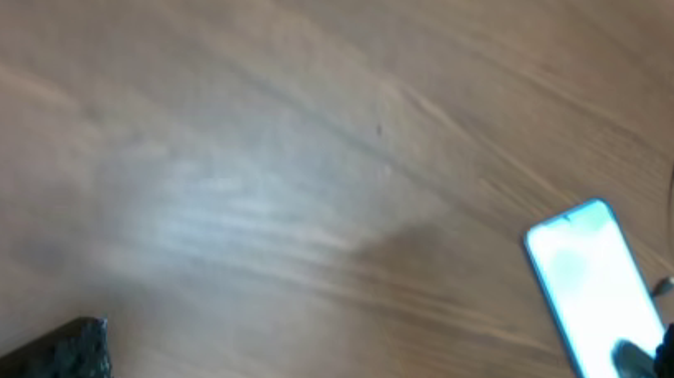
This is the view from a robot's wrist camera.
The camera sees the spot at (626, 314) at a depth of 33.6 centimeters.
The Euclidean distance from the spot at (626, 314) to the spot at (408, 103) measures 27.2 centimeters.
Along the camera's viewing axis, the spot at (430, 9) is 53.7 centimeters out.
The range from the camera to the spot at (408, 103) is 51.9 centimeters.
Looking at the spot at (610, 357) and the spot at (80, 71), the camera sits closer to the spot at (610, 357).
